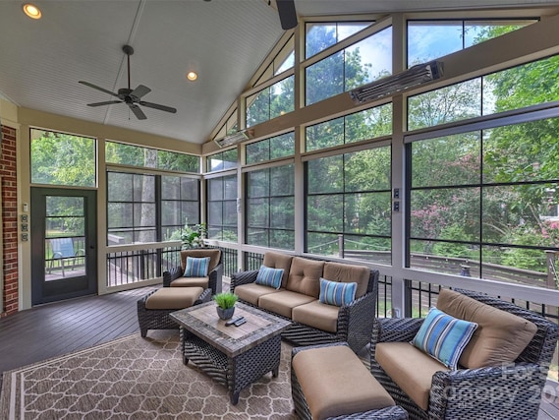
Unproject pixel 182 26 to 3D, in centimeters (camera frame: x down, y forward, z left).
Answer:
(-267, 396, 141)

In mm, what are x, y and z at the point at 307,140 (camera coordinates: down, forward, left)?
(-1153, 4420, -464)

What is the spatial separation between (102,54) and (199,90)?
1.57m

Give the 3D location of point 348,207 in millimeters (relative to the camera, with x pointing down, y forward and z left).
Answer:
(-42, 3866, -1008)

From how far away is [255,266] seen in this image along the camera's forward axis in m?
5.43

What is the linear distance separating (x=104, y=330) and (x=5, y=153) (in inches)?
125

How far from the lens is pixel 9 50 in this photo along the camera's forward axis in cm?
364

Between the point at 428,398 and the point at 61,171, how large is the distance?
6.10 meters

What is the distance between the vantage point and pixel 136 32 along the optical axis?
12.7ft

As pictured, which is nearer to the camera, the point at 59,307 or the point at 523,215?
the point at 523,215

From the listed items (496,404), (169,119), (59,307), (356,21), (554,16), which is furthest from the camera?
(169,119)

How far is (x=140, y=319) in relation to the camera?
3.42m

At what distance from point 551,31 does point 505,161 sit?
3.74ft

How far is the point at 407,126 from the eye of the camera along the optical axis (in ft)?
10.6

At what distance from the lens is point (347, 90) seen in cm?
387

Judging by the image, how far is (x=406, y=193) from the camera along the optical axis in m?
3.22

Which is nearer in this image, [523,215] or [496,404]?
[496,404]

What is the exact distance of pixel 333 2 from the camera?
11.4ft

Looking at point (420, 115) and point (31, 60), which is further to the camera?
point (31, 60)

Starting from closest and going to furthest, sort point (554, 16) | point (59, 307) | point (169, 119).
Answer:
point (554, 16)
point (59, 307)
point (169, 119)

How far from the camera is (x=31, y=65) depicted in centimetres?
390

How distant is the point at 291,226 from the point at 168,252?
313 centimetres

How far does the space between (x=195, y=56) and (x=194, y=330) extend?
4162 millimetres
